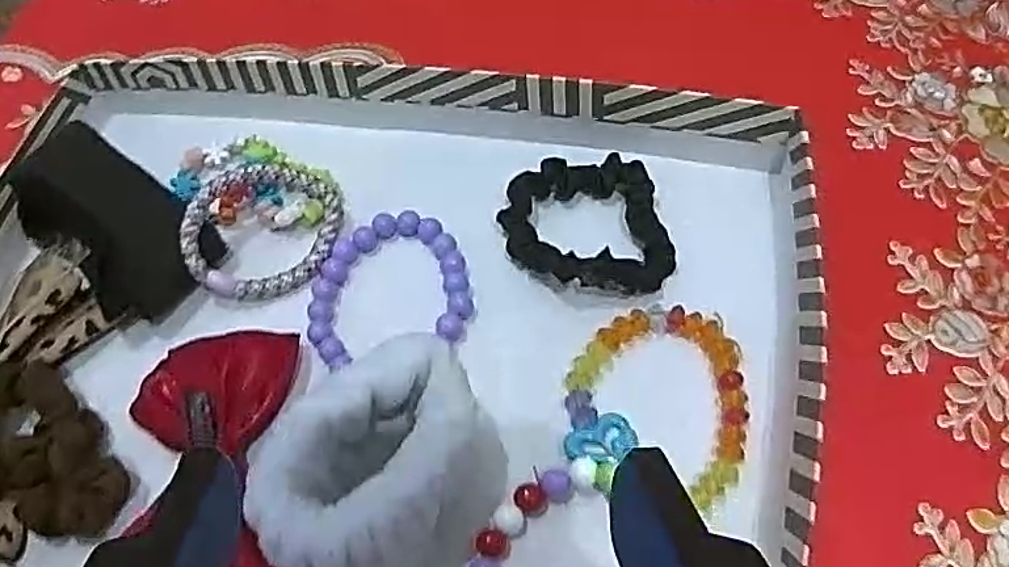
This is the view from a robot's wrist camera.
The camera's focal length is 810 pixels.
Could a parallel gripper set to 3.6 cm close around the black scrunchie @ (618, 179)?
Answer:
no
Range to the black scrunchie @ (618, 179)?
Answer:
30.4 cm
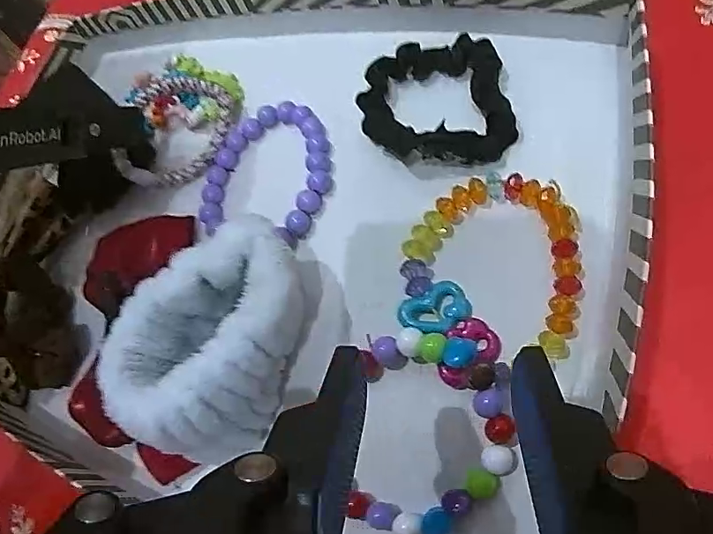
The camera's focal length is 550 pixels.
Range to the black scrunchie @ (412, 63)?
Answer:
22.2 cm
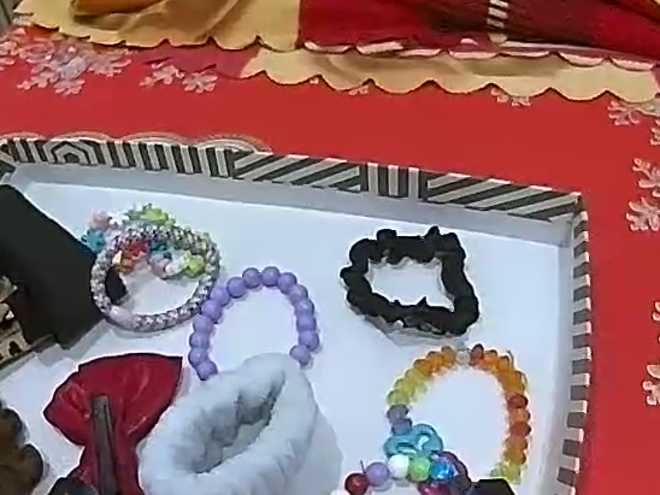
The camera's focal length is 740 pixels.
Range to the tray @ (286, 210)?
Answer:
39.9 cm
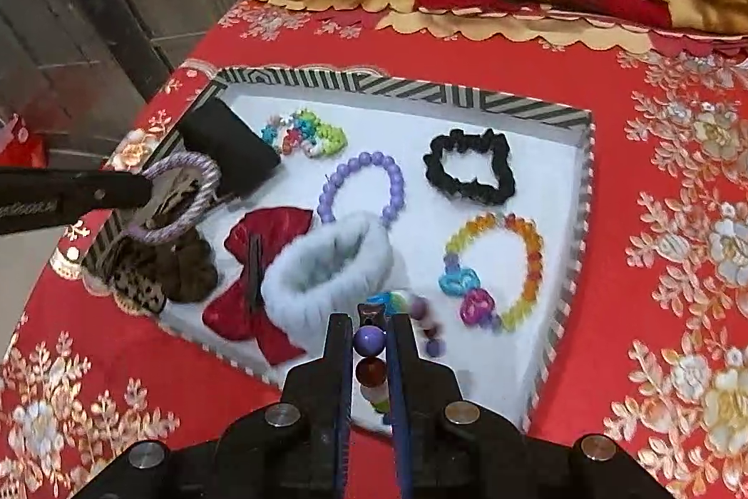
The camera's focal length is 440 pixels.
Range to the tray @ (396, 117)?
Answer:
34.5 cm
